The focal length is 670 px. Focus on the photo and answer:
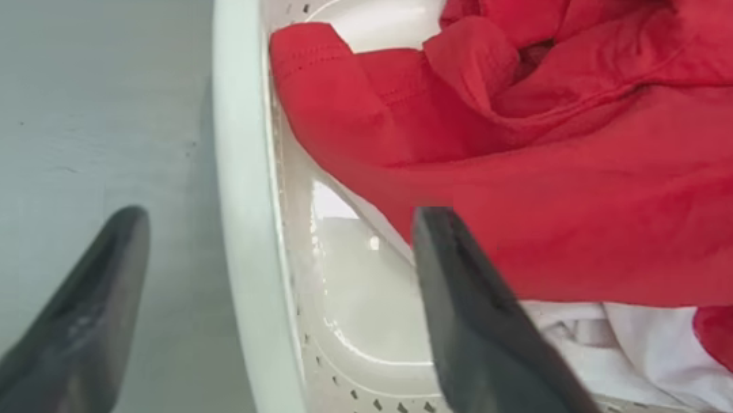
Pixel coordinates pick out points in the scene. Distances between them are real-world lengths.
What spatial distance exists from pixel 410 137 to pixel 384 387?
0.343 feet

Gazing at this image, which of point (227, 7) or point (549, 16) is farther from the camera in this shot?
point (549, 16)

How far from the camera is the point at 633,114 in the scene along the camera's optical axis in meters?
0.22

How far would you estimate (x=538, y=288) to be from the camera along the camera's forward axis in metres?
0.24

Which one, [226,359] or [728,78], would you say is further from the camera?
[226,359]

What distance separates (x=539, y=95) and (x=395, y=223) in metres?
0.07

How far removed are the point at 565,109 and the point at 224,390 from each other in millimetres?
178

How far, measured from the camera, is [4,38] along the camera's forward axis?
26.4 cm

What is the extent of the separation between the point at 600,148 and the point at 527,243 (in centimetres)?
4.0

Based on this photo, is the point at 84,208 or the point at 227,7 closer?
the point at 227,7

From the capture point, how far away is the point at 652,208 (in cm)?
22.3

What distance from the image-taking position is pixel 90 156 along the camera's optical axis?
27.0cm

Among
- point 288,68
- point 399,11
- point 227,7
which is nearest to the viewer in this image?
point 227,7

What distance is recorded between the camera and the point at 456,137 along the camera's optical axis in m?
0.25

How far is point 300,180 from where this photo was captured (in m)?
0.26

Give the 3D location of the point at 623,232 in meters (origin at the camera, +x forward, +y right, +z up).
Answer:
(0.225, 0.083, -0.009)

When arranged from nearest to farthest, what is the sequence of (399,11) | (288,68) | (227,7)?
(227,7) → (288,68) → (399,11)

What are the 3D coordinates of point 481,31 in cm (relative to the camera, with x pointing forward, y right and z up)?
(25.1, 4.2, 6.5)

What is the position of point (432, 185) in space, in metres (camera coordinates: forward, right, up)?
(0.216, 0.021, 0.007)

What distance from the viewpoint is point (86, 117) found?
271mm

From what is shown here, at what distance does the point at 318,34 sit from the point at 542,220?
10.0 centimetres

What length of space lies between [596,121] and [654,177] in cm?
2.6

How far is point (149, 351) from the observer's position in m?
0.27
